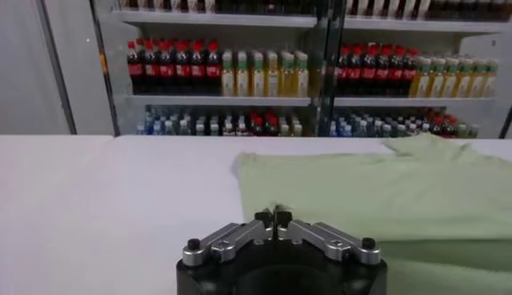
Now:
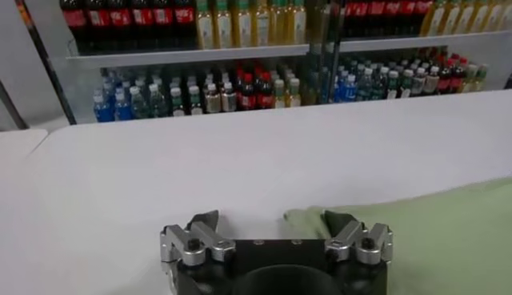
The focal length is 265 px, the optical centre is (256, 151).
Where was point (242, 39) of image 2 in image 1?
[255, 91]
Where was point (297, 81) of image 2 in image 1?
[300, 127]
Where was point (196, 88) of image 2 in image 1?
[216, 126]
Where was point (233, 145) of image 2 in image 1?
[216, 152]
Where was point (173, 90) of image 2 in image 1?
[198, 125]
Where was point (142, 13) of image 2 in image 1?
[182, 67]
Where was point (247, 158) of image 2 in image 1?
[222, 159]
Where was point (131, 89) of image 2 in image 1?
[166, 122]
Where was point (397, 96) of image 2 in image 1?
hidden
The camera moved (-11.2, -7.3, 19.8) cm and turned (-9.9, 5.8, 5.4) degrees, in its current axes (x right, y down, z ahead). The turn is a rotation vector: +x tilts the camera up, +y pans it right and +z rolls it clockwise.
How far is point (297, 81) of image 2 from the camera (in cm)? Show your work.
Same point in image 1: (300, 127)
Lens distortion: small
With the camera's turn undone = (300, 127) rotated by (9.9, -5.8, -5.4) degrees = (269, 77)
Disparity in x = 269 − 297 = -28 px
Pixels from centre = 269 − 256 = 13 px
Depth = (focal length × move right − pixels from centre × move ahead) ÷ disparity = (265 × (-11.2) − 13 × 19.8) ÷ (-28) = (-2968 − 257.4) ÷ (-28) = -3225.4 ÷ (-28) = 115.2 cm
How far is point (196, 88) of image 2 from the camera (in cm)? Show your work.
Same point in image 1: (216, 126)
Lens distortion: small
With the camera's turn undone = (216, 126) rotated by (9.9, -5.8, -5.4) degrees = (182, 83)
Disparity in x = 182 − 196 = -14 px
Pixels from centre = 182 − 256 = -74 px
Depth = (focal length × move right − pixels from centre × move ahead) ÷ disparity = (265 × (-11.2) − (-74) × 19.8) ÷ (-14) = (-2968 − (-1465.2)) ÷ (-14) = -1502.8 ÷ (-14) = 107.3 cm
